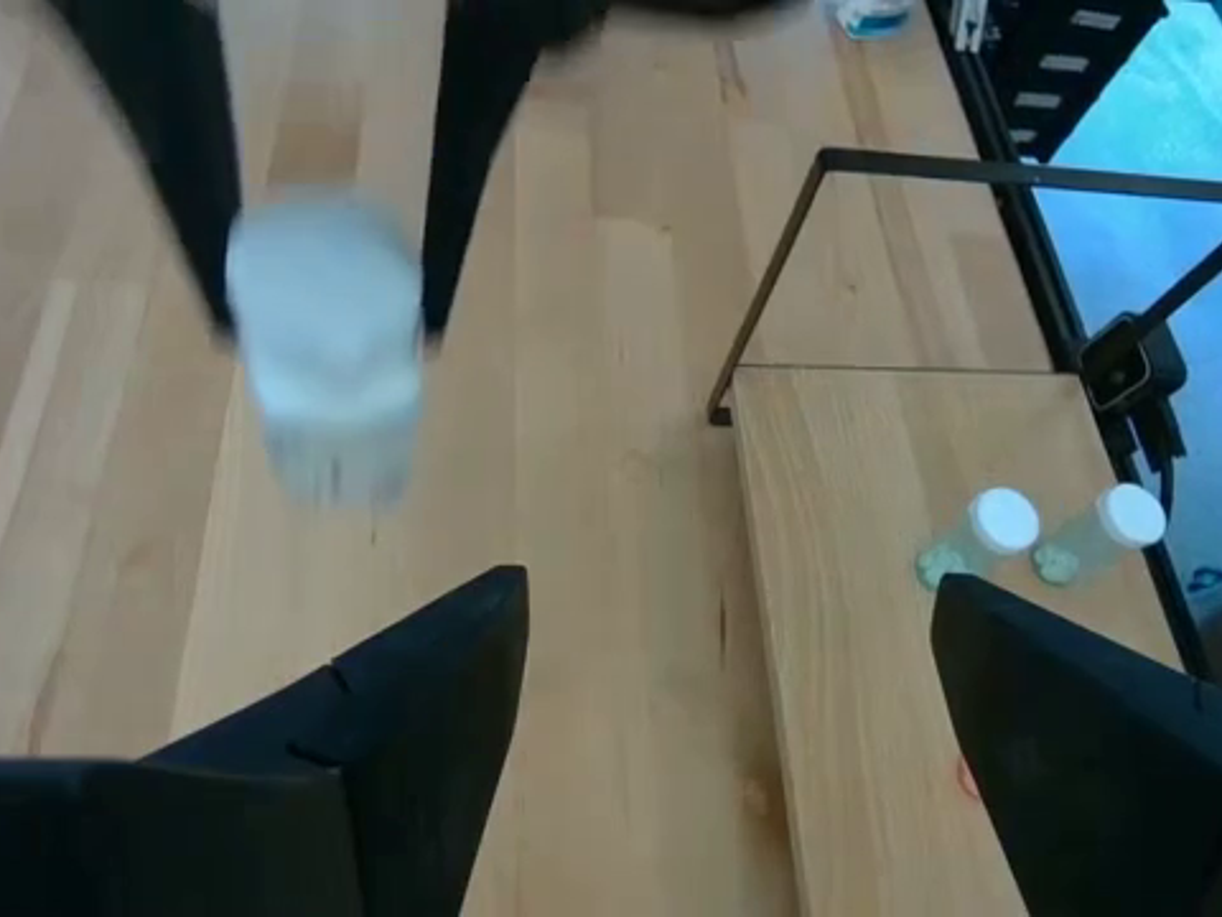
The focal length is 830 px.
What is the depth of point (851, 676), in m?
0.349
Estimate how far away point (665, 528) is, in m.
0.415
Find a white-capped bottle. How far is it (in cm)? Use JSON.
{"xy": [1118, 526], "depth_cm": 33.3}
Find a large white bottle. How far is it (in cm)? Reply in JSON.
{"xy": [322, 263], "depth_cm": 16.6}
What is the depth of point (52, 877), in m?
0.036
